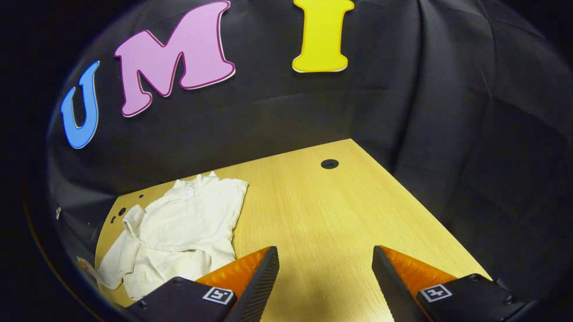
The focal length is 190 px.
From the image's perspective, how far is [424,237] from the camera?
0.256 meters

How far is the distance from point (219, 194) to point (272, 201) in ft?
0.522

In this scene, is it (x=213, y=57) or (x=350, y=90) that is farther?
(x=350, y=90)

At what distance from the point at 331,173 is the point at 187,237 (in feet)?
1.412

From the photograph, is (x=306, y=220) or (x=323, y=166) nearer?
(x=306, y=220)

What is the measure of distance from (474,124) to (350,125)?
0.447 metres

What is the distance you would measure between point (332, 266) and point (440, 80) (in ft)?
2.179

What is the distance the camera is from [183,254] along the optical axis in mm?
331

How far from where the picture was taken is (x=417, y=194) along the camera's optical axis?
59.3cm

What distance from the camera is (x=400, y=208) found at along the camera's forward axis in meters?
0.338

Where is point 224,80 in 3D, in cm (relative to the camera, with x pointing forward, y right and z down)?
(44.2, -17.3, -24.2)

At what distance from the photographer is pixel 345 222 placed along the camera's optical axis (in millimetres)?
350

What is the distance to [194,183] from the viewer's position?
0.586 metres

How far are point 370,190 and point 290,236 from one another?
22.8cm

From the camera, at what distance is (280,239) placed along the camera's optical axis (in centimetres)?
35.1

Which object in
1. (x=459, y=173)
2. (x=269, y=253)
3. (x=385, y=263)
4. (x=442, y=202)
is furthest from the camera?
(x=442, y=202)

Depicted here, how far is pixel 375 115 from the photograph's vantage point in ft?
1.942

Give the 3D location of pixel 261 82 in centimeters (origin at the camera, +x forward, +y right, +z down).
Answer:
(47.3, -7.6, -24.4)

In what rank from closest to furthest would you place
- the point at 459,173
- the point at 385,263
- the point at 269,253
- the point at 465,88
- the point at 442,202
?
the point at 385,263 → the point at 269,253 → the point at 465,88 → the point at 459,173 → the point at 442,202

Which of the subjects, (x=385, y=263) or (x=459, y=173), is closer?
(x=385, y=263)

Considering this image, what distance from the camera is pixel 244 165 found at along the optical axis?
63.9cm

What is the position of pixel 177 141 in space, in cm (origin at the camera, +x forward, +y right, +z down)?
(52.8, -35.7, -7.3)

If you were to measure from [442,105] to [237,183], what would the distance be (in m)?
0.696
